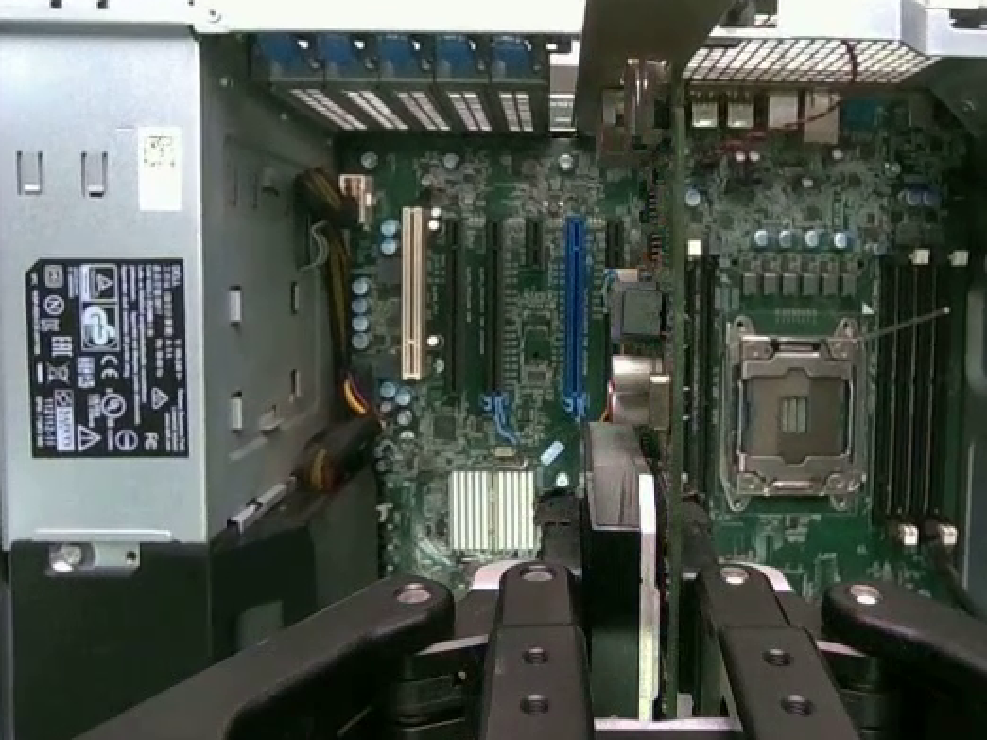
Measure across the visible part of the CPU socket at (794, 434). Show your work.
Real size ≈ 8.1 cm
Edges: (794, 339), (794, 494)
Apparent size = 494 - 339 = 155 px
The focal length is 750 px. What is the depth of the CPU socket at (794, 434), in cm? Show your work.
Distance = focal length × real size / apparent size = 750 × 8.1 / 155 = 39.2 cm
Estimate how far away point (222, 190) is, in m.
0.251
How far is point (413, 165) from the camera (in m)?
0.378
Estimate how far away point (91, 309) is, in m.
0.235
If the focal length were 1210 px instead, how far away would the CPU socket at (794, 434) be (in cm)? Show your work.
Distance = focal length × real size / apparent size = 1210 × 8.1 / 155 = 63.2 cm
